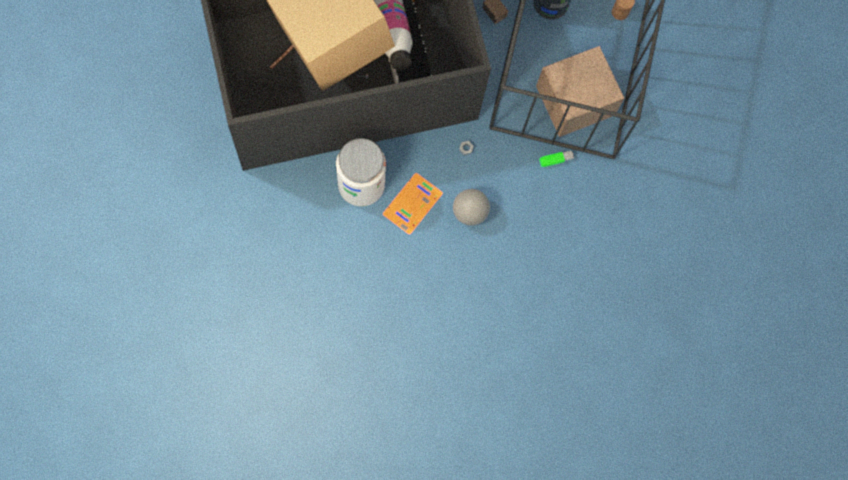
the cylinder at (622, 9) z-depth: 2.05 metres
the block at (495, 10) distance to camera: 2.06 metres
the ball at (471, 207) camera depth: 1.94 metres
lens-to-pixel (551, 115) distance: 2.03 metres
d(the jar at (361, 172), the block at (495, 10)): 0.39 metres
